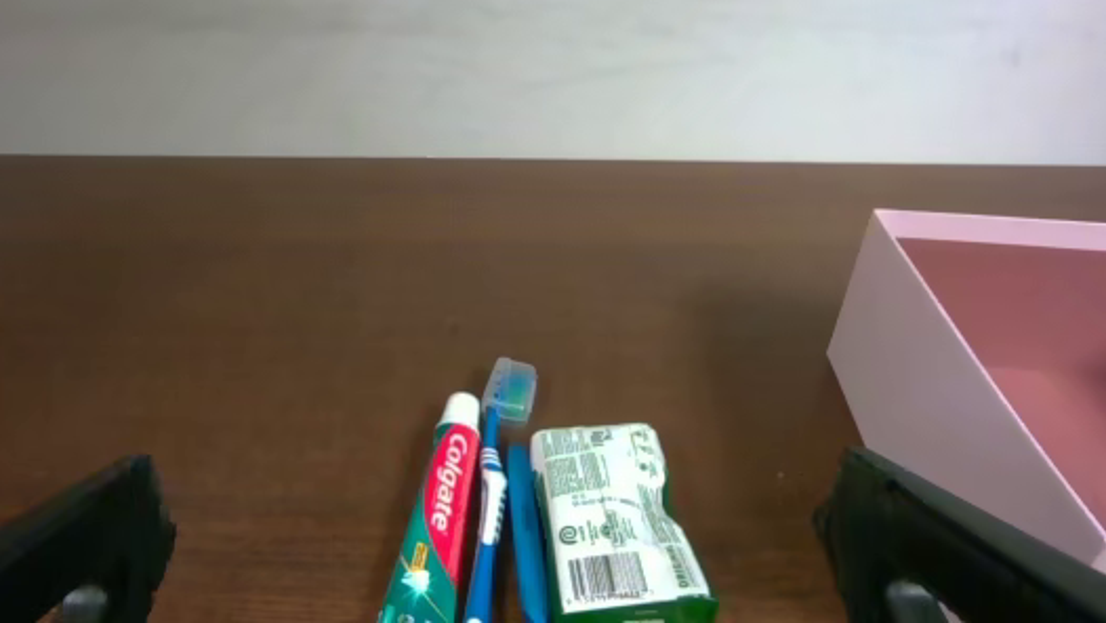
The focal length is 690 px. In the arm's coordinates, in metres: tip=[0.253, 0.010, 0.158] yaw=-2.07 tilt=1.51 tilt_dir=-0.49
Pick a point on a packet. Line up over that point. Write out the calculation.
Packet: at (610, 518)
Spot straight below the gripper: below the picture
Error right in the picture ≈ 0.042 m
Error up in the picture ≈ 0.104 m
Picture right, in the arm's axes = (cos(yaw), sin(yaw)) = (cos(-2.07), sin(-2.07)) = (-0.479, -0.878)
Picture up, in the arm's axes = (-sin(yaw), cos(yaw)) = (0.878, -0.479)
Move = error right × picture right + error up × picture up = 0.042 × (-0.479, -0.878) + 0.104 × (0.878, -0.479) = (0.071, -0.087) m
New position = tip + move = (0.253, 0.010) + (0.071, -0.087) = (0.324, -0.077) m
Length of the move = √(0.071² + (-0.087)²) = 0.112 m
Lined up already (within 0.02 m)? 0.112 ≥ 0.02, so no
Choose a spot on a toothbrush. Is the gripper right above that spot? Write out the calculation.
Toothbrush: at (495, 478)
Spot straight below the gripper: below the picture
Error right in the picture ≈ -0.002 m
Error up in the picture ≈ 0.141 m
Picture right, in the arm's axes = (cos(yaw), sin(yaw)) = (cos(-2.07), sin(-2.07)) = (-0.479, -0.878)
Picture up, in the arm's axes = (-sin(yaw), cos(yaw)) = (0.878, -0.479)
Move = error right × picture right + error up × picture up = -0.002 × (-0.479, -0.878) + 0.141 × (0.878, -0.479) = (0.125, -0.066) m
New position = tip + move = (0.253, 0.010) + (0.125, -0.066) = (0.378, -0.056) m
Length of the move = √(0.125² + (-0.066)²) = 0.141 m
Lined up (within 0.02 m)? 0.141 ≥ 0.02, so no
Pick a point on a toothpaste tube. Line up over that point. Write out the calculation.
Toothpaste tube: at (440, 518)
Spot straight below the gripper: below the picture
Error right in the picture ≈ -0.023 m
Error up in the picture ≈ 0.114 m
Picture right, in the arm's axes = (cos(yaw), sin(yaw)) = (cos(-2.07), sin(-2.07)) = (-0.479, -0.878)
Picture up, in the arm's axes = (-sin(yaw), cos(yaw)) = (0.878, -0.479)
Move = error right × picture right + error up × picture up = -0.023 × (-0.479, -0.878) + 0.114 × (0.878, -0.479) = (0.111, -0.034) m
New position = tip + move = (0.253, 0.010) + (0.111, -0.034) = (0.364, -0.024) m
Length of the move = √(0.111² + (-0.034)²) = 0.116 m
Lined up already (within 0.02 m)? 0.116 ≥ 0.02, so no
